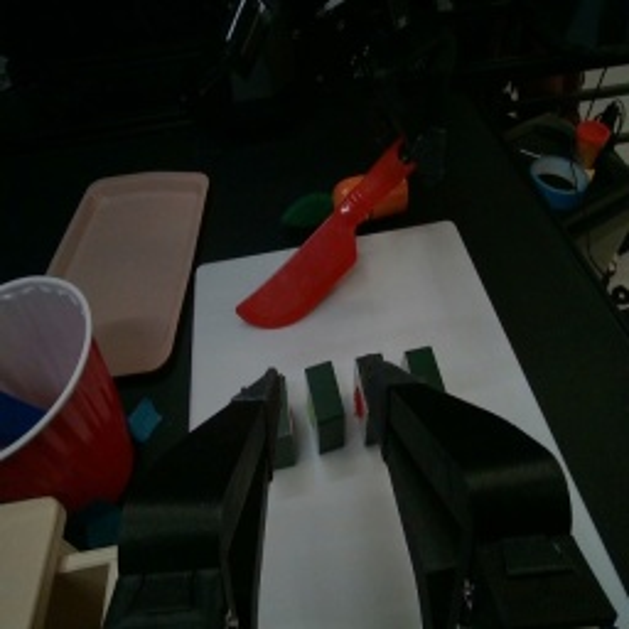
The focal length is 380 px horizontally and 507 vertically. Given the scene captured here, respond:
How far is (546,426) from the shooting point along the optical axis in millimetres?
278

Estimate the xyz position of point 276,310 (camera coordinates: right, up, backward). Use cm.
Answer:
(-3.4, 0.7, -33.3)

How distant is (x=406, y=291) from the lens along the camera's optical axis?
13.65 inches

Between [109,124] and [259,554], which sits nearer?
[259,554]

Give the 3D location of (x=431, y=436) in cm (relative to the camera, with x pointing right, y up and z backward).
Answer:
(2.7, -2.0, -8.9)

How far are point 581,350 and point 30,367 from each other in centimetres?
41.7

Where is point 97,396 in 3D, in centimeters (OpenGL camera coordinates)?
(-12.9, -3.3, -22.3)

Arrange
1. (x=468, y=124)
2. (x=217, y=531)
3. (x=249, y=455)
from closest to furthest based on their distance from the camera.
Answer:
(x=217, y=531) < (x=249, y=455) < (x=468, y=124)

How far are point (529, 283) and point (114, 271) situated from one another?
402 mm

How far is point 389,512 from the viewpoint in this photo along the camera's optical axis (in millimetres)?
253

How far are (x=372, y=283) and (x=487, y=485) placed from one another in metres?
0.29

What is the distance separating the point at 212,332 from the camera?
0.34 metres

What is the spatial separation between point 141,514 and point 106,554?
0.389 ft

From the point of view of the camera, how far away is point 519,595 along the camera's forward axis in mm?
65

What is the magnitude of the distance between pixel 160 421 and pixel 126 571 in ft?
0.81

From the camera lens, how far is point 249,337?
331mm

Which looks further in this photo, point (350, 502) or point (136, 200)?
point (136, 200)

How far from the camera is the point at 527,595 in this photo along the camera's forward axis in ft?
0.21

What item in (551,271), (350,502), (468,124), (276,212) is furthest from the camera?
(468,124)

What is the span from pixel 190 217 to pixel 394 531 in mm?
318

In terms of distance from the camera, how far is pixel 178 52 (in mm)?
606

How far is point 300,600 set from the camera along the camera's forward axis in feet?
0.76
